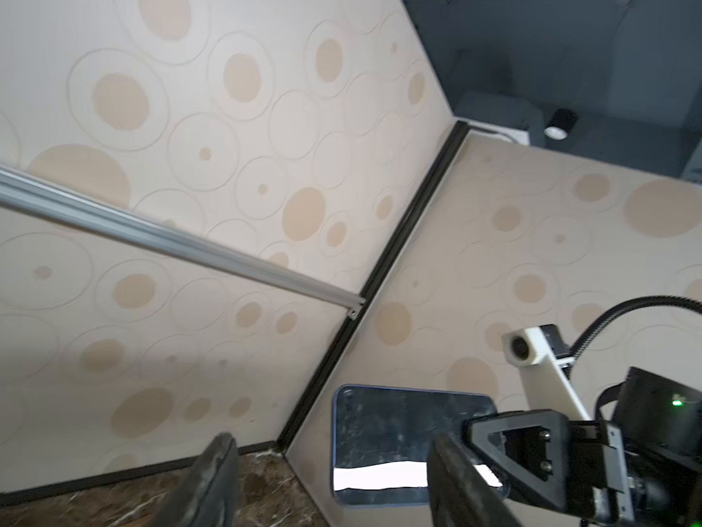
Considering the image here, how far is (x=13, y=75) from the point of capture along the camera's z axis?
0.999 feet

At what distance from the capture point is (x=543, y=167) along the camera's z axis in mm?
742

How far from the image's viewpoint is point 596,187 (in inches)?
26.82

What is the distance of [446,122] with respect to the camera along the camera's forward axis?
0.817 metres

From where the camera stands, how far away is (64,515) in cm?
45.8

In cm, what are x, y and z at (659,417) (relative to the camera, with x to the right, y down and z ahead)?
(25.6, 12.0, 29.0)

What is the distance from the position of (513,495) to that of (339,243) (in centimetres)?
54.3

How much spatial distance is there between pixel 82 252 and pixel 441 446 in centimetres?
49.8

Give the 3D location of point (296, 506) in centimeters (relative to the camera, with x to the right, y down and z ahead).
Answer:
(-12.4, 51.1, 73.0)

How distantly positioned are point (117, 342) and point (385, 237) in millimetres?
608

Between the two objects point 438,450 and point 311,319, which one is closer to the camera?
point 438,450

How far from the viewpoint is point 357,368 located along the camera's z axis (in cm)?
87.6

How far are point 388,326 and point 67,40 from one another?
2.485 feet

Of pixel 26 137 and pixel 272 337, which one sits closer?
pixel 26 137

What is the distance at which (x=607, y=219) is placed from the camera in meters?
0.661

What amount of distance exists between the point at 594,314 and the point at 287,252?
589 millimetres

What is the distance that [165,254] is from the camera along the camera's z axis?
48.4cm

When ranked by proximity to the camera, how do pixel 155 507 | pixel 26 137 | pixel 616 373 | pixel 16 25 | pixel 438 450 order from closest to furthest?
pixel 438 450 < pixel 16 25 < pixel 26 137 < pixel 155 507 < pixel 616 373

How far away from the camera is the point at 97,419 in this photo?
52.0cm

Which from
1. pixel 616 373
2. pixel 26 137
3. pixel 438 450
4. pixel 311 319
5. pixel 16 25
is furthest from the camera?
pixel 311 319

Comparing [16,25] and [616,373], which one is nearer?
[16,25]

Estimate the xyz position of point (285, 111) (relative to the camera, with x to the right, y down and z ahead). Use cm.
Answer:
(-10.6, -22.6, 51.7)

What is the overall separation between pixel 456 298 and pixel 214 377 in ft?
1.835
